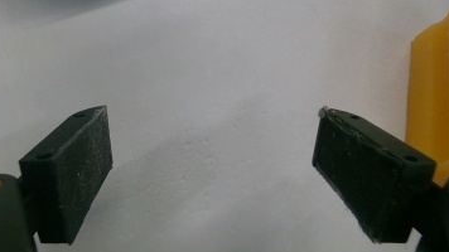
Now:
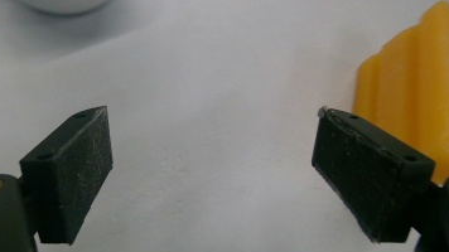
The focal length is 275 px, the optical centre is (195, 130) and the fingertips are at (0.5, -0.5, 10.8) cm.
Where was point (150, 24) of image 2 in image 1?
out of view
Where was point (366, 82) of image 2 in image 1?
[426, 57]
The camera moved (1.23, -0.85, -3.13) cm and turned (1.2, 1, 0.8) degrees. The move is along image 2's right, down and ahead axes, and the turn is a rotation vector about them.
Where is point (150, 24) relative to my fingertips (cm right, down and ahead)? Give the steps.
In image 1: out of view, so can't triangulate
Estimated depth ≈ 20.8 cm
Right of the camera = (x − centre x) × depth / focal length = (150 − 195) × 20.8 / 275 = -3.4 cm
Down from the camera = (y − centre y) × depth / focal length = (24 − 130) × 20.8 / 275 = -8.0 cm
From the fingertips = (right, down, depth) − fingertips = (-3.4, -8.0, 20.8) − (0.5, -0.5, 10.8) = (-3.9, -7.5, 10.0) cm
Between the fingers? no
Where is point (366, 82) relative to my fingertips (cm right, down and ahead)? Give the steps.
In image 1: (426, 57)
Lens distortion: small
With the camera's turn undone = (426, 57) rotated by (-1.2, -1, -0.8) degrees = (416, 61)
Parallax in x = 416 − 366 = 50 px
Pixels from centre = 416 − 195 = 221 px
Depth = (focal length × move right − pixels from centre × move ahead) / parallax = (275 × 1.23 − 221 × (-3.13)) / 50 = (338.25 − (-691.73)) / 50 = 1029.98 / 50 = 20.6 cm
Right of the camera = (x − centre x) × depth / focal length = (366 − 195) × 20.6 / 275 = 12.8 cm
Down from the camera = (y − centre y) × depth / focal length = (82 − 130) × 20.6 / 275 = -3.6 cm
From the fingertips = (right, down, depth) − fingertips = (12.8, -3.6, 20.6) − (0.5, -0.5, 10.8) = (12.3, -3.1, 9.8) cm
Between the fingers? no
